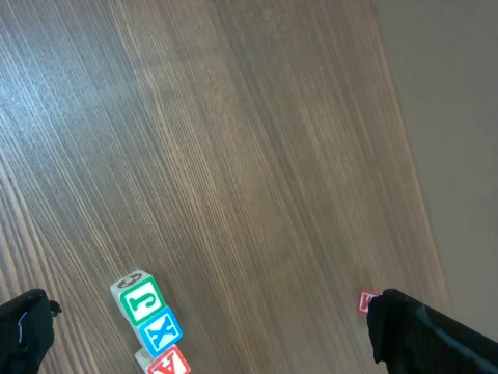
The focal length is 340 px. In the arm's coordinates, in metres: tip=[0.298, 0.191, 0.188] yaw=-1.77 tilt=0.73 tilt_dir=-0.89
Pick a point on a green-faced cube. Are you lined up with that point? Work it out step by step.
Green-faced cube: at (136, 292)
Spot straight below the gripper: (89, 246)
Gap right in the picture ≈ 0.030 m
Gap up in the picture ≈ -0.034 m
Picture right, in the arm's axes = (cos(yaw), sin(yaw)) = (cos(-1.77), sin(-1.77)) = (-0.198, -0.980)
Picture up, in the arm's axes = (-sin(yaw), cos(yaw)) = (0.980, -0.198)
Move = gap right · picture right + gap up · picture up = 0.030 · (-0.198, -0.980) + (-0.034) · (0.980, -0.198) = (-0.039, -0.023) m
New position = tip + move = (0.298, 0.191) + (-0.039, -0.023) = (0.259, 0.168) m
Length of the move = √((-0.039)² + (-0.023)²) = 0.045 m
Lined up (within 0.02 m)? 0.045 ≥ 0.02, so no
